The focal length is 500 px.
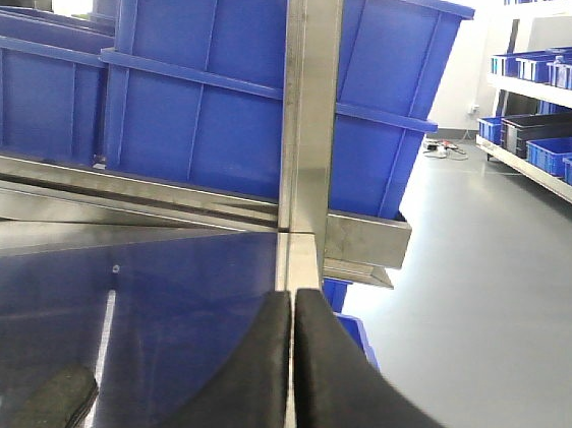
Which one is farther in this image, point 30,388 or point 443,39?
point 443,39

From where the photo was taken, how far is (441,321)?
2002 millimetres

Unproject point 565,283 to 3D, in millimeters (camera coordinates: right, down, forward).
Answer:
(1304, 323, 2368)

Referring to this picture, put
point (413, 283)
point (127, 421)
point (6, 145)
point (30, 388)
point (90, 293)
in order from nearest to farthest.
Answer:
point (127, 421) → point (30, 388) → point (90, 293) → point (6, 145) → point (413, 283)

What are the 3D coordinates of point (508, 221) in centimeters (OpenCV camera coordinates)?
(135.1, 4.4, 306.9)

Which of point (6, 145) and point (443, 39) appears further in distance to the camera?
point (6, 145)

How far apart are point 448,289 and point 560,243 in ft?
3.202

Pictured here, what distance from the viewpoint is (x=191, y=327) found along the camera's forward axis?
44.9 cm

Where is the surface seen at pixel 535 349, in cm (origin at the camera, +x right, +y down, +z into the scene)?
(92.0, 49.9, 187.6)

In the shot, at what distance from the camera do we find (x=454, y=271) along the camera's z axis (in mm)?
2412

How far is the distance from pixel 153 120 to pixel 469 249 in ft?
7.525

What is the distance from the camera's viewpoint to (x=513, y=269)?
97.13 inches

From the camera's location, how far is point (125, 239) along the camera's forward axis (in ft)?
2.032

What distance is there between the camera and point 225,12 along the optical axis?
2.186ft

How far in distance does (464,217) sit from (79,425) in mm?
3035

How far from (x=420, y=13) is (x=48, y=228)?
553 millimetres

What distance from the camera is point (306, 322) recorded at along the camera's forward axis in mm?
100

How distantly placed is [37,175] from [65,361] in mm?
369

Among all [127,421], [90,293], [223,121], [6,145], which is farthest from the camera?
[6,145]

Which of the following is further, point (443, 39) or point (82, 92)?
point (82, 92)

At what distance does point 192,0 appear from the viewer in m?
0.661

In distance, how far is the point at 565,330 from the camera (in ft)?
6.543

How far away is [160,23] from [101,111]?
0.565ft
